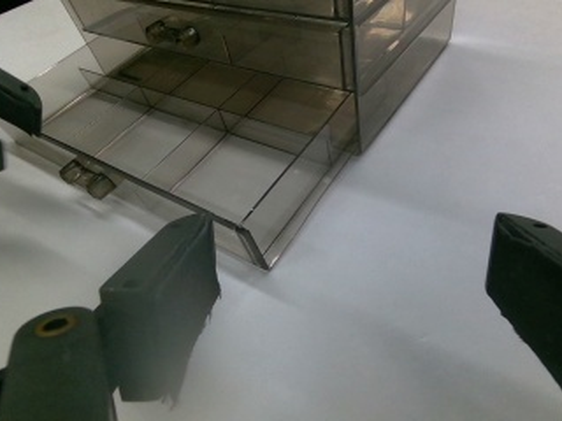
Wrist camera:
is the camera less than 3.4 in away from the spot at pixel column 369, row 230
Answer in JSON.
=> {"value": false}
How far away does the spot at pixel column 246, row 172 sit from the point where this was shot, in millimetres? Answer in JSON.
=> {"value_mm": 208}
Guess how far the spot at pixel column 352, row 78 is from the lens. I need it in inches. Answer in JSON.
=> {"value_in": 6.6}
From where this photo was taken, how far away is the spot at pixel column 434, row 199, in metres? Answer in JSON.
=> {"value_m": 0.171}
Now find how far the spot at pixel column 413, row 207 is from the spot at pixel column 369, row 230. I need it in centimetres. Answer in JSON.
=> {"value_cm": 2.4}
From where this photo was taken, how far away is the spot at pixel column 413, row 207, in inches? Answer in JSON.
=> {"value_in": 6.7}
